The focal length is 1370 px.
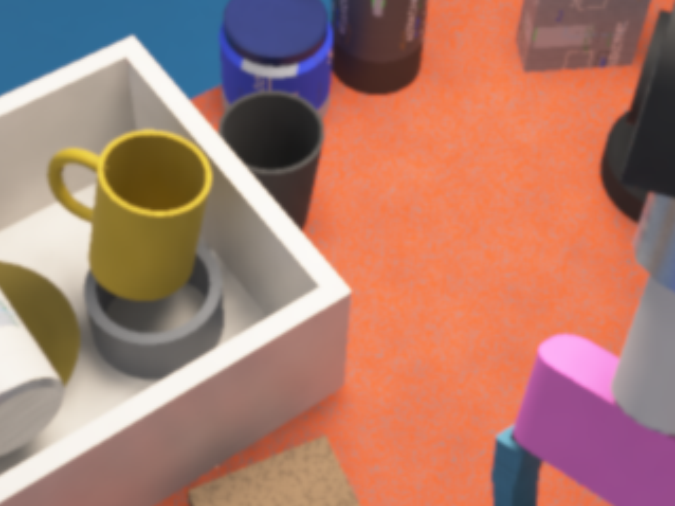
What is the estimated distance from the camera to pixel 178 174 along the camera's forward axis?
91.2cm

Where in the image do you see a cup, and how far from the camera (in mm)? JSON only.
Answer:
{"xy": [278, 145], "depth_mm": 1006}

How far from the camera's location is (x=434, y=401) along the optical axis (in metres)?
0.946

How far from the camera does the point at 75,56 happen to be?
2177mm

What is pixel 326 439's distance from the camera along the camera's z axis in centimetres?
90.5

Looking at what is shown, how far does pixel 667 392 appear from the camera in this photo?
536mm
